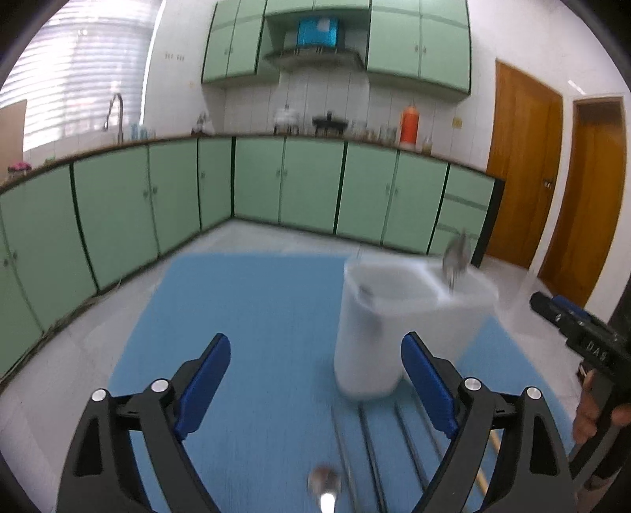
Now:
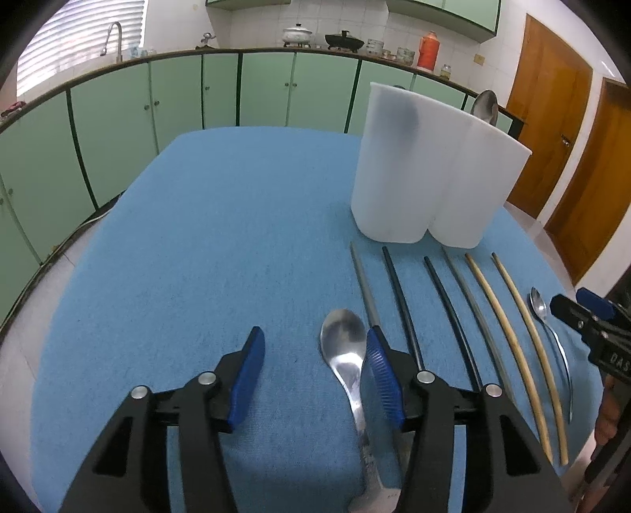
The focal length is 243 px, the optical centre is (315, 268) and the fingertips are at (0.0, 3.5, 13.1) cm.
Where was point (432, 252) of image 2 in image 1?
[403, 395]
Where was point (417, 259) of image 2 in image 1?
[389, 409]
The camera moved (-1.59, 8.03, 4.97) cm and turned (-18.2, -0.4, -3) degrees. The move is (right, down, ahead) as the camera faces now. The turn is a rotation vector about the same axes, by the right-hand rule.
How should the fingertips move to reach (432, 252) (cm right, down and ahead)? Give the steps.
Match in image 1: (403, 395)
Lens distortion: too large to triangulate
Depth ≈ 19.8 cm
Right of the camera ≈ 10.4 cm
Down from the camera ≈ -1.5 cm
Offset = (right, down, depth) − fingertips = (10.4, -1.5, 19.8) − (0.0, 3.5, 13.1) = (10.4, -5.0, 6.7) cm
Between the fingers? no
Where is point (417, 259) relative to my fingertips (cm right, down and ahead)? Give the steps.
Match in image 1: (389, 409)
Lens distortion: too large to triangulate
Depth ≈ 18.9 cm
Right of the camera ≈ 8.4 cm
Down from the camera ≈ -0.8 cm
Offset = (right, down, depth) − fingertips = (8.4, -0.8, 18.9) − (0.0, 3.5, 13.1) = (8.4, -4.3, 5.8) cm
Between the fingers? no
